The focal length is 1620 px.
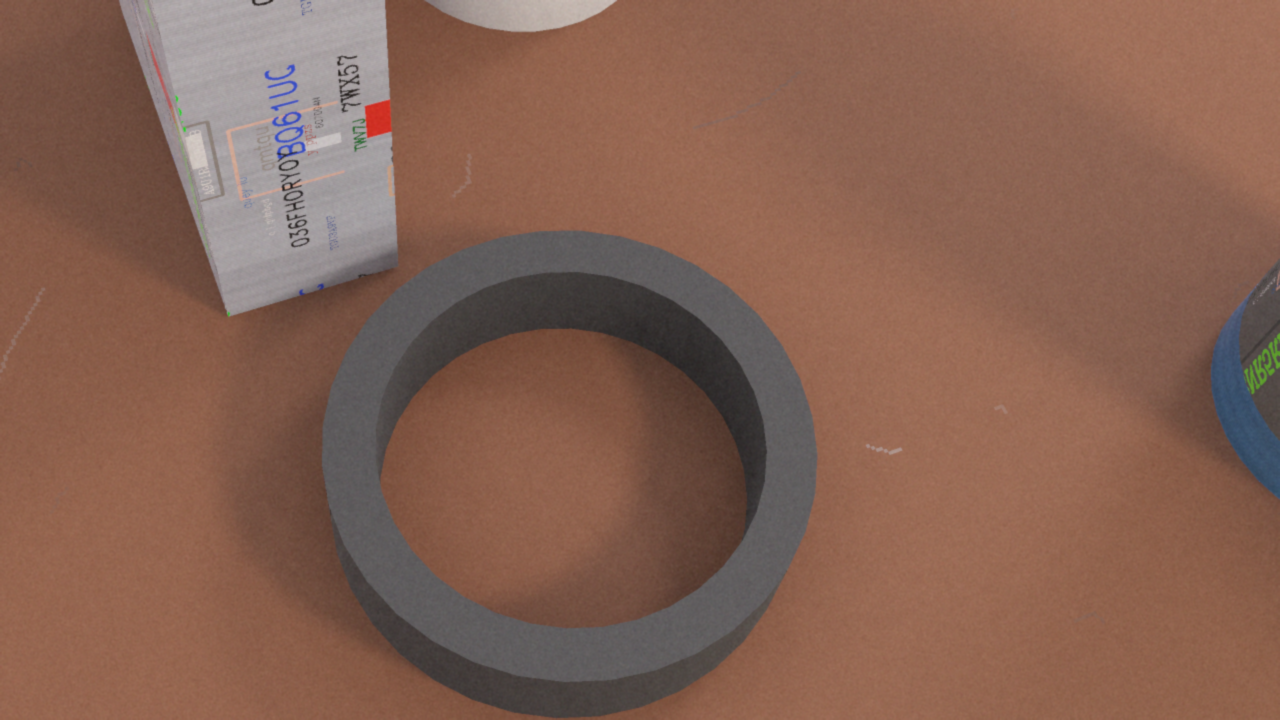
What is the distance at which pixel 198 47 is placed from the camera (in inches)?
10.62

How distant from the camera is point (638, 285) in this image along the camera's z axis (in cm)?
33.3

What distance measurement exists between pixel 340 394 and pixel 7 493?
7.1 centimetres

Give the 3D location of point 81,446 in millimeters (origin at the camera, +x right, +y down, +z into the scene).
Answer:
(-113, 18, 329)

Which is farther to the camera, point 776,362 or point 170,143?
point 170,143

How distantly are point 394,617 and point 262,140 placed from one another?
91mm

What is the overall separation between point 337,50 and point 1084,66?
0.203 meters

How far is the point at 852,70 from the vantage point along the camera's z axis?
39.6 centimetres

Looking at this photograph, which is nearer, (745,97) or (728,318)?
(728,318)

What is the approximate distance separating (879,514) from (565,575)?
0.222 feet

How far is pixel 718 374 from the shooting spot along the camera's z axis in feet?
1.111

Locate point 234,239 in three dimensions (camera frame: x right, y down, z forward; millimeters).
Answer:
(-80, -24, 322)

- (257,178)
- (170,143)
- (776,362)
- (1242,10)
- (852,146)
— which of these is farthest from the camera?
(1242,10)

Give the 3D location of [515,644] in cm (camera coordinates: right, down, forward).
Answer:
(-2.3, 5.2, 29.5)

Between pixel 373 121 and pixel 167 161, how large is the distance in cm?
7.9

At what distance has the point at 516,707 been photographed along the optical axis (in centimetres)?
31.0

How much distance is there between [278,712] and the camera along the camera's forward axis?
309mm

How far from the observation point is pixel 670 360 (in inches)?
13.84

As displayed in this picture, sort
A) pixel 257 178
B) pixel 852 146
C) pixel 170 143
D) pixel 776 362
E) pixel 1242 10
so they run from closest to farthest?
1. pixel 257 178
2. pixel 776 362
3. pixel 170 143
4. pixel 852 146
5. pixel 1242 10

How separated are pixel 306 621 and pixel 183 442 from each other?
0.047 metres

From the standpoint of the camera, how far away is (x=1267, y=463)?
34.9 cm

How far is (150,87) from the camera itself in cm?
36.2

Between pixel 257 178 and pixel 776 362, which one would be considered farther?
pixel 776 362
